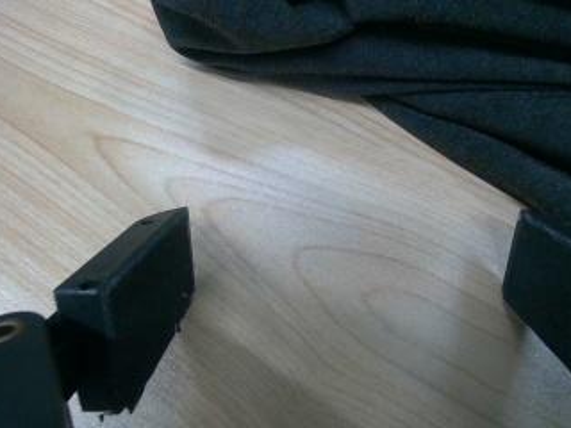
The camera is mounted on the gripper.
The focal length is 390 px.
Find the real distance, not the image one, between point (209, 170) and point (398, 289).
The straight-line distance between point (209, 170) and point (398, 289) is 6.6 cm.
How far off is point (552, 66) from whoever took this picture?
Point (552, 66) has a depth from the camera of 9.8 cm.
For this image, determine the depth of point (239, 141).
Point (239, 141) is at a depth of 12.5 cm.
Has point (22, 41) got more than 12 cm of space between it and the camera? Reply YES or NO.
YES.
